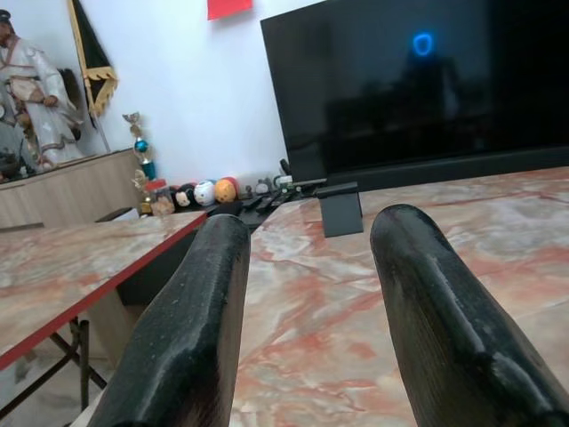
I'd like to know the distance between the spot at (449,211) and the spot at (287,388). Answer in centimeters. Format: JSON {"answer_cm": 41.9}
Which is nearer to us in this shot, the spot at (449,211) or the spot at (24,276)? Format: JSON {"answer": "spot at (449,211)"}
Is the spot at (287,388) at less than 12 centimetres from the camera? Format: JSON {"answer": false}
